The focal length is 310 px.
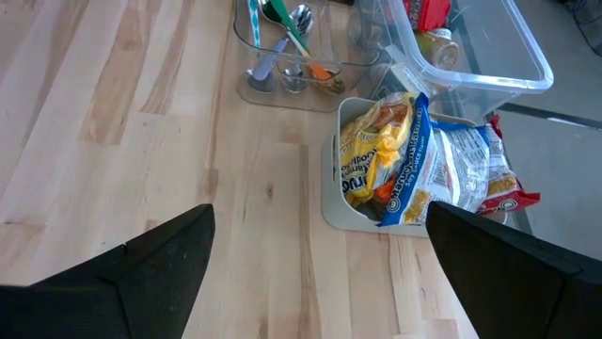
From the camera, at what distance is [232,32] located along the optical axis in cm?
45.5

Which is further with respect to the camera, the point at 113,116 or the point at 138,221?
the point at 113,116

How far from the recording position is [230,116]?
39.2 cm

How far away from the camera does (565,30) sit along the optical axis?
2.601 m

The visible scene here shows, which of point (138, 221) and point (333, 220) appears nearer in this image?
point (138, 221)

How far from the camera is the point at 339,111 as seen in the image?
33.5cm

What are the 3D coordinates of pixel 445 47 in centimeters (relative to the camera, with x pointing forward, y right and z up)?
(39.4, 18.9, 15.5)

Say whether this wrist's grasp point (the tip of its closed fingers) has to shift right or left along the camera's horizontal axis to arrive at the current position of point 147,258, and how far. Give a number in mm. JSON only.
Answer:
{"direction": "left", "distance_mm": 44}

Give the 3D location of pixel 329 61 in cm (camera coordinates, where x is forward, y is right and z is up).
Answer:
(45.2, 4.5, 15.6)

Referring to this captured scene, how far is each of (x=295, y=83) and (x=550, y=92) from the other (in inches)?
98.81

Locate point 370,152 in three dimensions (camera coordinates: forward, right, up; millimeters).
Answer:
(304, 70, 16)

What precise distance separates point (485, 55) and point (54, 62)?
557mm

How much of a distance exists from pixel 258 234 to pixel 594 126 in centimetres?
276.4

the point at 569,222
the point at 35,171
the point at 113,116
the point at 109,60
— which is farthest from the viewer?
the point at 569,222

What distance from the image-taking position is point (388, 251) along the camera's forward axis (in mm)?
368

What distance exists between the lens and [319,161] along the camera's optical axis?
39.7 centimetres

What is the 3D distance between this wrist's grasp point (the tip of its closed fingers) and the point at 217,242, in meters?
0.243

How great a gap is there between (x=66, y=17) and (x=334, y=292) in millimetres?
476

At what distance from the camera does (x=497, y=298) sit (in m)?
0.076

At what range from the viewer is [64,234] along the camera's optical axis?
0.290m

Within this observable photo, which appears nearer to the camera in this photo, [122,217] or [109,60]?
[122,217]

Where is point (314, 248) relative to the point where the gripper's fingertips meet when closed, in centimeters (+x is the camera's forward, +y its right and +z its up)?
(23.9, 0.7, -7.2)

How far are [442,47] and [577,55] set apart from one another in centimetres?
303.7

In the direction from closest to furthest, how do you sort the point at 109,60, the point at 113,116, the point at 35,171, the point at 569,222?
the point at 35,171 < the point at 113,116 < the point at 109,60 < the point at 569,222

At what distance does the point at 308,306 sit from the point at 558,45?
3.205 meters

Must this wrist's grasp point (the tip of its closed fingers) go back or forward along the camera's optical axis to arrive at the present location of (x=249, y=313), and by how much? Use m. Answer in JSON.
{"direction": "forward", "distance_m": 0.194}

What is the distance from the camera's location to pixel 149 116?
0.364 metres
